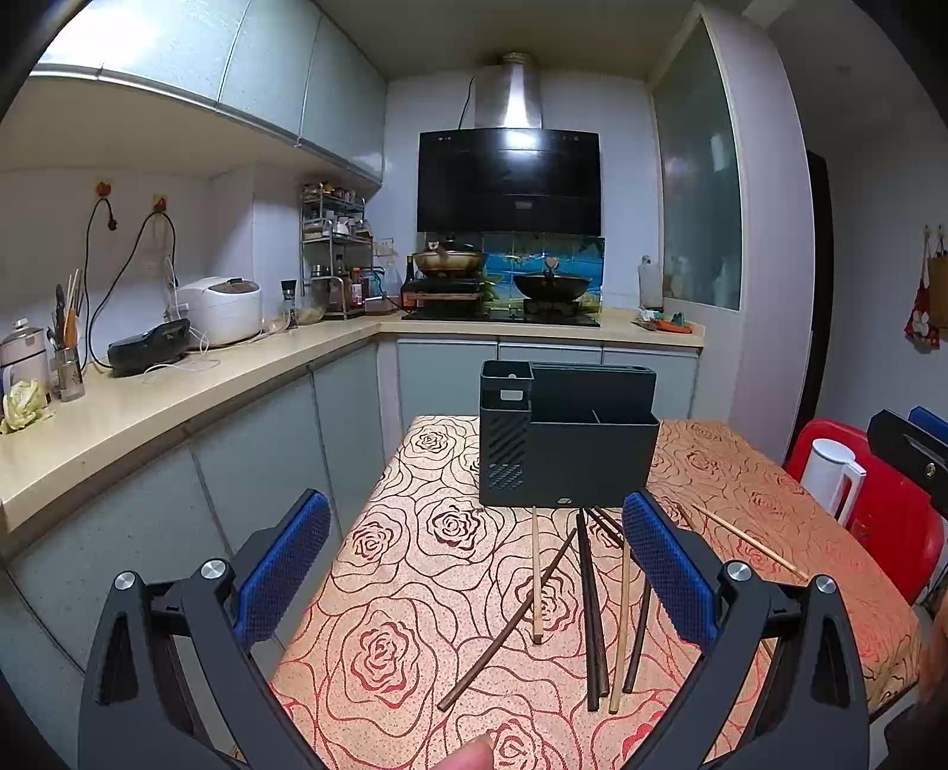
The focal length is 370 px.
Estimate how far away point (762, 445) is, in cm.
92.4
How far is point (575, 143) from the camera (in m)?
1.334
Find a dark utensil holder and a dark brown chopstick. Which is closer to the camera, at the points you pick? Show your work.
Dark utensil holder: pixel (567, 434), depth ≈ 38.9 cm
Dark brown chopstick: pixel (481, 661), depth ≈ 22.0 cm
Depths: 22.0 < 38.9
Answer: dark brown chopstick
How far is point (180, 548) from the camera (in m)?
0.426
